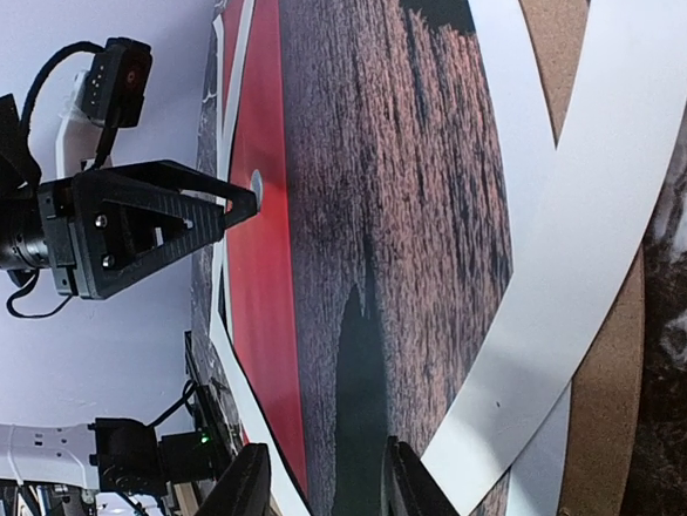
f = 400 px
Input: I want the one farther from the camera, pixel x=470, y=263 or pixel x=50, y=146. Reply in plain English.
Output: Probably pixel x=50, y=146.
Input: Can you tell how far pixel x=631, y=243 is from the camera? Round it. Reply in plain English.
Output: Somewhere near 6 cm.
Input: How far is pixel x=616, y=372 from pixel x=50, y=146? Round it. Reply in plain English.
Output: I'd say 56 cm.
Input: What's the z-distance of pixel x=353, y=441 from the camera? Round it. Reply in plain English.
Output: About 16 cm from the camera.
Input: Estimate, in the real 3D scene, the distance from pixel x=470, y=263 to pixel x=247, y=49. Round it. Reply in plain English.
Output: Around 25 cm.
